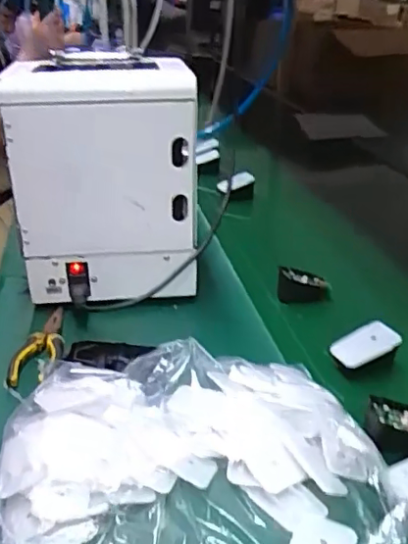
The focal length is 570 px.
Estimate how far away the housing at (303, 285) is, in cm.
77.2
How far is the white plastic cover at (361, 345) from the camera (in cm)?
62.6
